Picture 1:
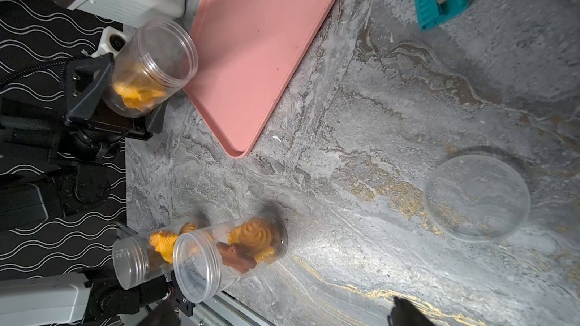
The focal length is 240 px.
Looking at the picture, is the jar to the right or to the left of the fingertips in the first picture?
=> left
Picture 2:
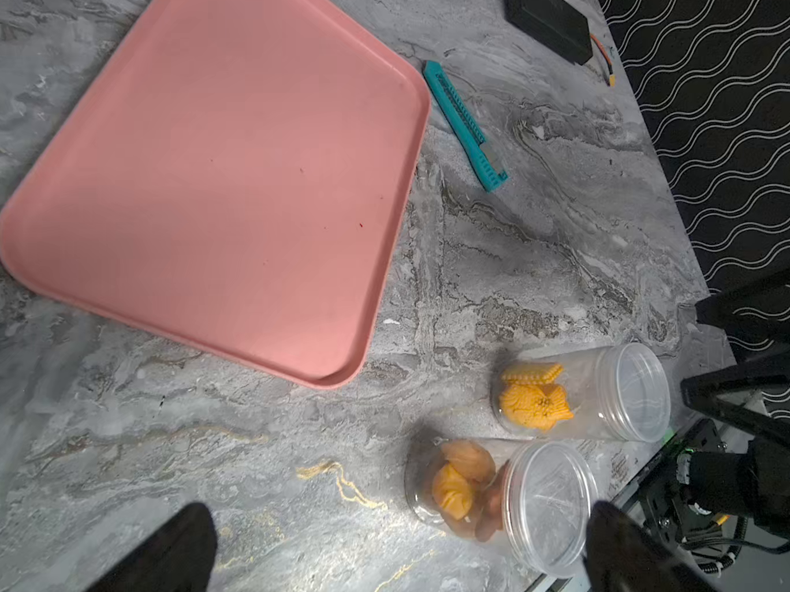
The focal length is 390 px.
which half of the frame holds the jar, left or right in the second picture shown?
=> right
